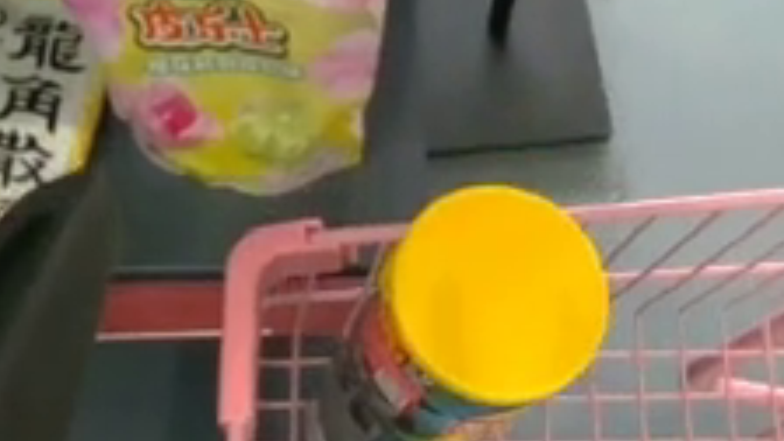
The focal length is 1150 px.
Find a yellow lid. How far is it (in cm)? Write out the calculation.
Pixel: (495, 285)
Edges: (420, 216), (576, 372)
Size in pixels = sqrt((576 - 420)^2 + (372 - 216)^2) = 221 px
Real size: about 6.5 cm
Depth = focal length * real size / size in pixels = 1150 * 6.5 / 221 = 33.8 cm
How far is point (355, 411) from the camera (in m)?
0.424
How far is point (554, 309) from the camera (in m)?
0.341
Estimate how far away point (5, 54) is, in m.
0.647
